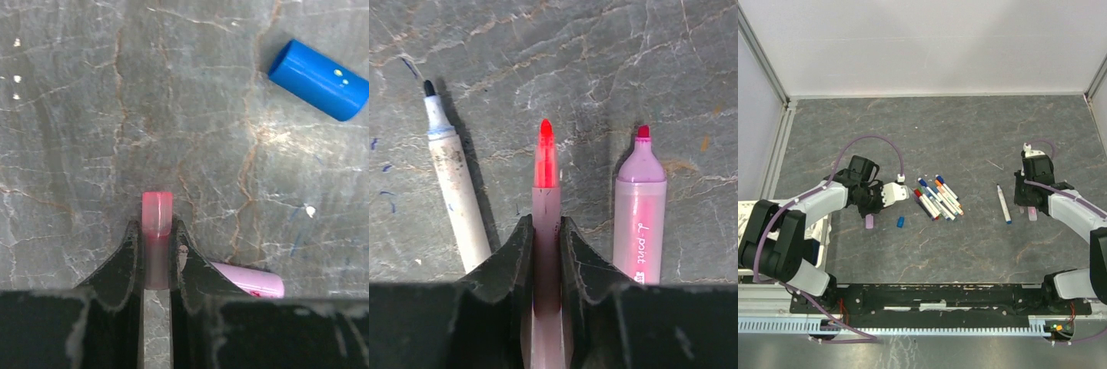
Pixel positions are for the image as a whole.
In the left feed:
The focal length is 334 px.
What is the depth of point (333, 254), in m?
0.146
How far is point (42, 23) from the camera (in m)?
0.123
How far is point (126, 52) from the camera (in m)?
0.124
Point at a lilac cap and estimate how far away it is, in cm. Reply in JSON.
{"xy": [252, 281], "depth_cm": 14.5}
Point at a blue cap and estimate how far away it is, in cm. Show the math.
Position in the image: (320, 79)
Opposite edges: (277, 56), (363, 106)
Size in the image = √((363 - 277)² + (106 - 56)²) = 99 px
Real size ≈ 3.2 cm
Depth = focal length × real size / size in the image = 334 × 3.2 / 99 = 10.8 cm
